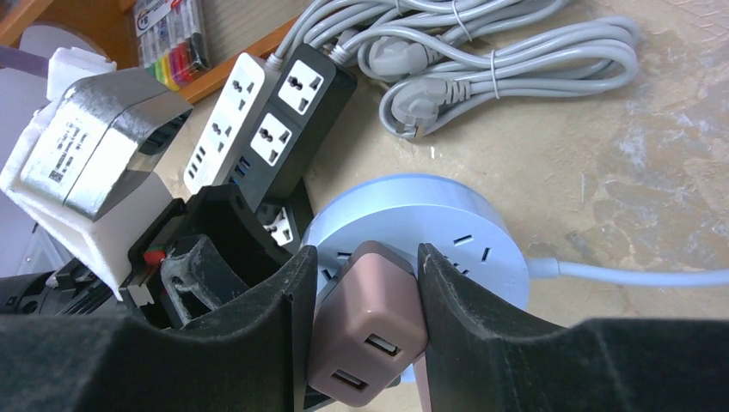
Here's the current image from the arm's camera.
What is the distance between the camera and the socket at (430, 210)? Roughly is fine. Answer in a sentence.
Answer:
Judging by eye, the socket at (430, 210) is 145 millimetres from the camera.
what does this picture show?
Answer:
a black gripper is at a pink block with slots over a round pale blue power hub, with other power strips and bundled grey cables nearby.
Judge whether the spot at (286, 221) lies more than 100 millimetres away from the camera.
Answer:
yep
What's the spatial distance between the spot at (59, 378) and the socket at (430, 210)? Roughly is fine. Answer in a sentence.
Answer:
The Euclidean distance from the spot at (59, 378) to the socket at (430, 210) measures 124 millimetres.
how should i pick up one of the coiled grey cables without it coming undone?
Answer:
grab the whole bundle around the tied part so the loops stay together.
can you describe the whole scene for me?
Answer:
it's a close-up view from above of a mottled beige surface with power strips and bundled grey cords on it. black gripper fingers are on either side of a pink block, with a round light blue hub behind it. on the left there's another black gripper device with a white and silver part, and a clear pack of colourful items sits near the top left.
